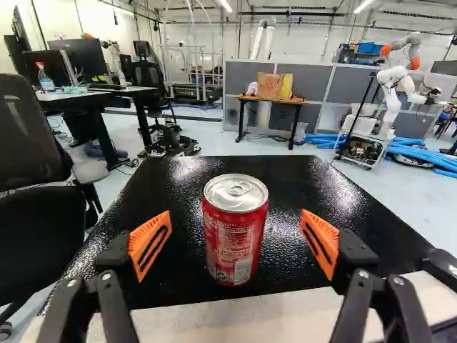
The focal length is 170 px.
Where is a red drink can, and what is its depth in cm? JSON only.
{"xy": [234, 239], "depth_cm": 14.3}
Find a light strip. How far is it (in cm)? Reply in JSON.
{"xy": [235, 317], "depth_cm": 15.0}
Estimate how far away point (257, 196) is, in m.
0.144
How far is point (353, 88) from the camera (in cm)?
253.0
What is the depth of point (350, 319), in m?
0.083
